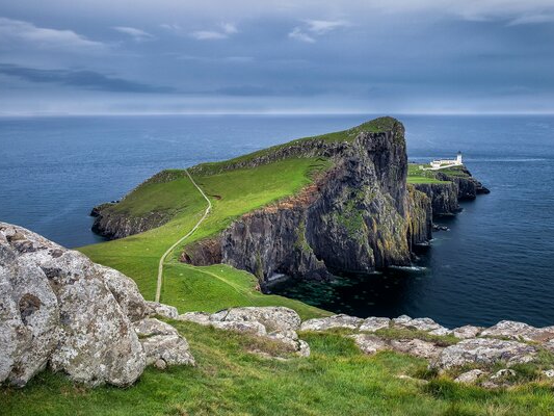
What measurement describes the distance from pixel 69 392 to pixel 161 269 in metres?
42.8

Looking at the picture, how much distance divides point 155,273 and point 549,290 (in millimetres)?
63975

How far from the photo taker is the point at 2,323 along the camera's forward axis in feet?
48.0

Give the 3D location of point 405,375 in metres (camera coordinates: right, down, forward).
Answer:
(6.48, 8.44, 22.80)

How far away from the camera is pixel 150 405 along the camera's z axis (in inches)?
637

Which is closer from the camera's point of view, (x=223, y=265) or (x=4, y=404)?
(x=4, y=404)

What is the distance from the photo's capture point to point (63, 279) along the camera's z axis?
56.1 feet

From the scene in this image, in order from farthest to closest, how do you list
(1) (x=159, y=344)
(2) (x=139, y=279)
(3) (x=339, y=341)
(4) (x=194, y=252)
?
(4) (x=194, y=252)
(2) (x=139, y=279)
(3) (x=339, y=341)
(1) (x=159, y=344)

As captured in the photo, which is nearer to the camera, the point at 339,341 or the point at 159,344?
the point at 159,344

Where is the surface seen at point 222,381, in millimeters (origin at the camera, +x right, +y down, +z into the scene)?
(-2269, 7284, 19282)

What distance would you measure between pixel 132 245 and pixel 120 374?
56.6 meters

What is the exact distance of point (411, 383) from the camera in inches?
836

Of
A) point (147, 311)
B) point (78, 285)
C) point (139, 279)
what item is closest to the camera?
point (78, 285)

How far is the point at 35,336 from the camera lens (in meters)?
15.5

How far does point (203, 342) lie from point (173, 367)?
5.80 m

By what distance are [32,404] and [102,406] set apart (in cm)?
210

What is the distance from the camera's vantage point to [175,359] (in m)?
19.9

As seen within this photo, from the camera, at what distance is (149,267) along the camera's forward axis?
2311 inches

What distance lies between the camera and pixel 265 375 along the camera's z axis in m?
20.8

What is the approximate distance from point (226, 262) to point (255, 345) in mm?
49077

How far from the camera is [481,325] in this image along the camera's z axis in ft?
212

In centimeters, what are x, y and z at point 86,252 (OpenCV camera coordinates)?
(-2791, 652, 6788)
